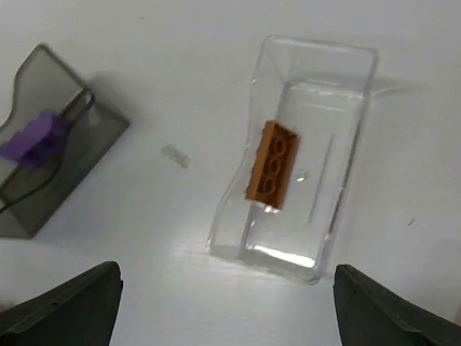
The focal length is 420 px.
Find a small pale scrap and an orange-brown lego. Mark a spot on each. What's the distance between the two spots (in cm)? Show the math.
Small pale scrap: at (169, 150), depth ≈ 37.7 cm
Orange-brown lego: at (276, 153), depth ≈ 32.8 cm
Difference across the image ≈ 9.2 cm
Depth difference = 37.7 - 32.8 = 4.9 cm
Straight-line distance = sqrt(difference across the image^2 + depth difference^2) = sqrt(9.2^2 + 4.9^2) = 10.4 cm
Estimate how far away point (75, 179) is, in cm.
38.9
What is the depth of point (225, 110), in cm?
36.6
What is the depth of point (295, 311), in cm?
33.1
